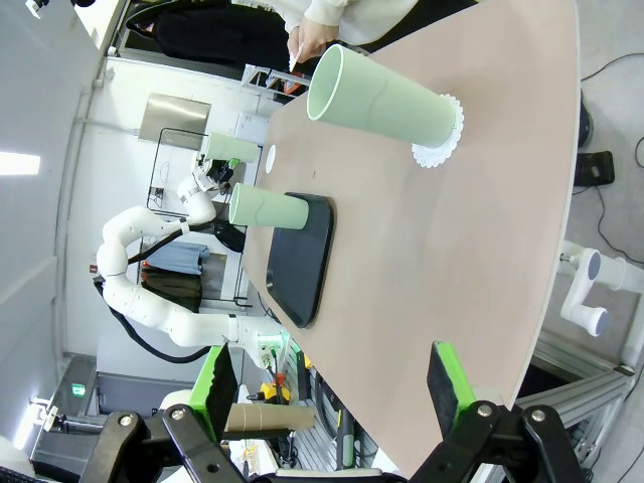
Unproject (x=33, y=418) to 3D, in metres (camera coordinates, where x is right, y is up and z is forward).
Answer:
(-3.239, -1.841, 2.845)

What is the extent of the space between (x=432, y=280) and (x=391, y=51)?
1.317ft

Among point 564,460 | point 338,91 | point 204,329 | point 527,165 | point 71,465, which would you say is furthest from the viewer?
point 71,465

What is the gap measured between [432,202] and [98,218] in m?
4.574

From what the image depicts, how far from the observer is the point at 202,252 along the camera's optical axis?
4.484 metres

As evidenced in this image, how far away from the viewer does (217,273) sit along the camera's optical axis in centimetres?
469.6

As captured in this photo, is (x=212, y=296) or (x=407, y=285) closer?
(x=407, y=285)

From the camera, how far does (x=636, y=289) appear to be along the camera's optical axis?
735 mm

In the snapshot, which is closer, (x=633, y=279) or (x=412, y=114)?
(x=412, y=114)

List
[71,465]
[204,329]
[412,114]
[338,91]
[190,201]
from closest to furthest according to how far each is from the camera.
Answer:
[338,91] < [412,114] < [204,329] < [190,201] < [71,465]

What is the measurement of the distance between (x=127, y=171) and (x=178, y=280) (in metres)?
1.496

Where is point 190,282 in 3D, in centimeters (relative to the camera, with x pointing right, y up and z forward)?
(-163.9, -35.6, 431.2)

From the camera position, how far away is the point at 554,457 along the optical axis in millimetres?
75

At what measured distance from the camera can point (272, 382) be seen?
1176 millimetres

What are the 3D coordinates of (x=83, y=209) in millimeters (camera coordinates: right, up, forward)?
(-2972, 540, 3824)

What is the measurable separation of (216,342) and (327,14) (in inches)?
39.45

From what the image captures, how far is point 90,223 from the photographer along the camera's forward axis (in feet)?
12.773

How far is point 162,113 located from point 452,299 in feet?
14.880

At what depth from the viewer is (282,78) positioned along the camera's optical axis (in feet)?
11.311

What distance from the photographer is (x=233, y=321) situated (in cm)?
118.5

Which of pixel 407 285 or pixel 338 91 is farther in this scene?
pixel 407 285

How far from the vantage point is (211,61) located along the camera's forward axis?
252.6 cm

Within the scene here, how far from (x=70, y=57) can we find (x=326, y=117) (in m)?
3.831
